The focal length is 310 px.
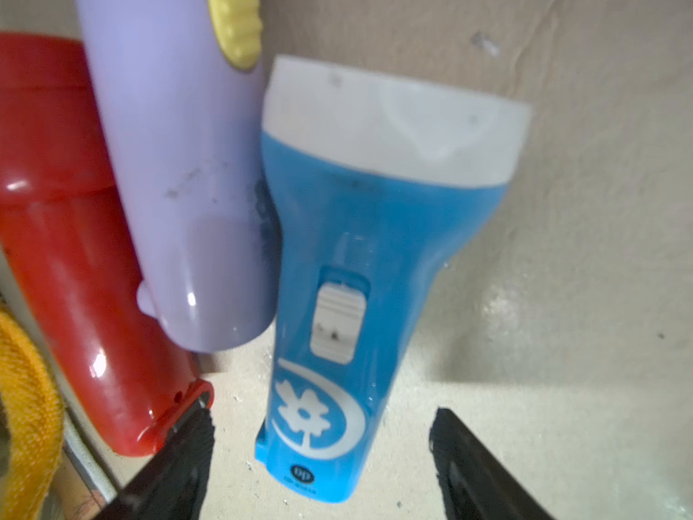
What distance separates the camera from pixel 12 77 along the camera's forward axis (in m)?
0.060

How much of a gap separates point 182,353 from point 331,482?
0.213ft

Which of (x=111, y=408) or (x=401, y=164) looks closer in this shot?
(x=401, y=164)

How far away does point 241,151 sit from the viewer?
0.066 meters

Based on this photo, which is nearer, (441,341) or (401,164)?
(401,164)

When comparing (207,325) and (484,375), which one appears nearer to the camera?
(207,325)

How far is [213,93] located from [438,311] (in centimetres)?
8.4

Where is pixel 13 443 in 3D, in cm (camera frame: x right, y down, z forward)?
(-12.3, 6.3, 10.6)

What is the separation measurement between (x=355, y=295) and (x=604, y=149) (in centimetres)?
7.1

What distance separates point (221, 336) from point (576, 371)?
10.7 centimetres

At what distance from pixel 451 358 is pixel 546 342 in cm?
2.8

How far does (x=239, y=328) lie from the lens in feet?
0.264

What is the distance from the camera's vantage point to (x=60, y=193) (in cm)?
7.1

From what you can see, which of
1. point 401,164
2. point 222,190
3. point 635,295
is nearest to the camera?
point 401,164

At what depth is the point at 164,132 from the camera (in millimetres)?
59

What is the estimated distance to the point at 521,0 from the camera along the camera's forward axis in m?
0.072

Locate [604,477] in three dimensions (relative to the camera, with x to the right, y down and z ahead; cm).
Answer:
(8.8, 7.0, 11.5)

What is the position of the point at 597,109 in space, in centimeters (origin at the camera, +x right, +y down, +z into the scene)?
(5.9, -3.3, 7.8)

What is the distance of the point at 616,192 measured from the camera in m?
0.083

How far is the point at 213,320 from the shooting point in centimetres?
7.7

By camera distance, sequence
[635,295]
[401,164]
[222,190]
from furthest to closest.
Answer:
[635,295] > [222,190] > [401,164]

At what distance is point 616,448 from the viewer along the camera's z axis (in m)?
0.110

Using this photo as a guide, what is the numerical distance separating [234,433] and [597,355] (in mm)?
142
